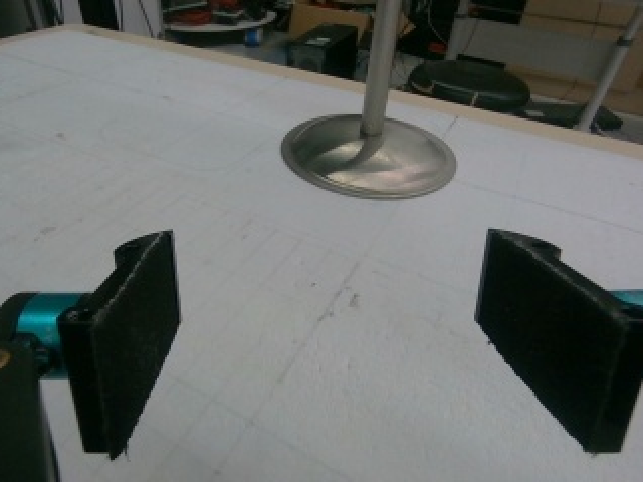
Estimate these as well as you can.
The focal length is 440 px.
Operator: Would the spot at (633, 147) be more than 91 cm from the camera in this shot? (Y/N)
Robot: N
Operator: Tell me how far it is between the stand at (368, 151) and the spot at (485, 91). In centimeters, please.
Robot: 91.1
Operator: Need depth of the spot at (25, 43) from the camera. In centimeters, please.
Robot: 56.7
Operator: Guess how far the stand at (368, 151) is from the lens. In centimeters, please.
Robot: 35.9
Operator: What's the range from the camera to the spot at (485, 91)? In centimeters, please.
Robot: 113.3
